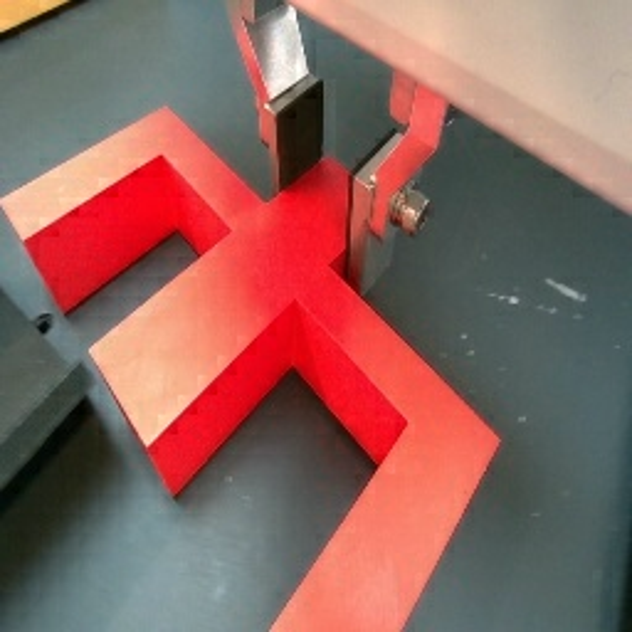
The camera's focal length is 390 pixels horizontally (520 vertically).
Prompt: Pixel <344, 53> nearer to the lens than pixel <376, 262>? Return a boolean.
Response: False

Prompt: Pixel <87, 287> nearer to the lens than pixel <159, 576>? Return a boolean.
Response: False

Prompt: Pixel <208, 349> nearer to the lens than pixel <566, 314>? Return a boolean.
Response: True

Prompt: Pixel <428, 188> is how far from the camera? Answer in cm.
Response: 20.5 centimeters.

